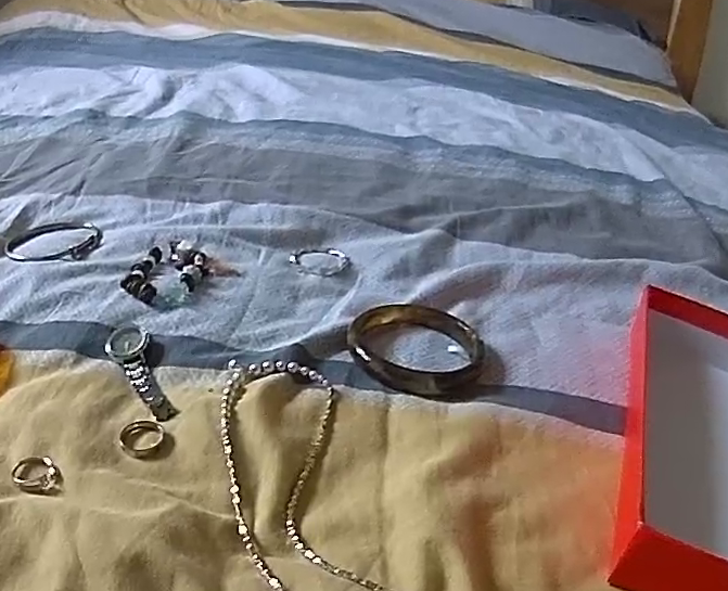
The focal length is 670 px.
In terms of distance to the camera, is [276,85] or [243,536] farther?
[276,85]

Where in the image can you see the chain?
[281, 484]

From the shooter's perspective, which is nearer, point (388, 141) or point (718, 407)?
point (718, 407)

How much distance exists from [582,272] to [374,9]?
1.217 meters

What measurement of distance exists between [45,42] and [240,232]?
1085 mm

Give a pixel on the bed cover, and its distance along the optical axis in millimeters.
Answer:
(390, 137), 722 millimeters

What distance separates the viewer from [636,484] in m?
0.252

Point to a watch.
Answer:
(142, 367)

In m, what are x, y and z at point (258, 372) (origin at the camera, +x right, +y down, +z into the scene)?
(-0.051, 0.037, 0.322)

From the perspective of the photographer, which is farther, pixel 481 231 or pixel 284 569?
pixel 481 231

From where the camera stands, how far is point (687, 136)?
1071 mm

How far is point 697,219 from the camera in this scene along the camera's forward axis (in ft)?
2.037

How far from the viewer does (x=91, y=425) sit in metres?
0.279

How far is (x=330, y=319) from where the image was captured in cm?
38.5

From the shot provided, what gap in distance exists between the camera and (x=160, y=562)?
0.676 ft

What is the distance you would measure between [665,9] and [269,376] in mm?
1895

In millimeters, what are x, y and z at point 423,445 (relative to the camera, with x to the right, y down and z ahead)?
(27, 67, 298)

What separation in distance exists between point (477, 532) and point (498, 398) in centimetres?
9.8

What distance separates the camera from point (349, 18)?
1.441 metres

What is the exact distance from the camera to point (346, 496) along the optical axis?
0.268m
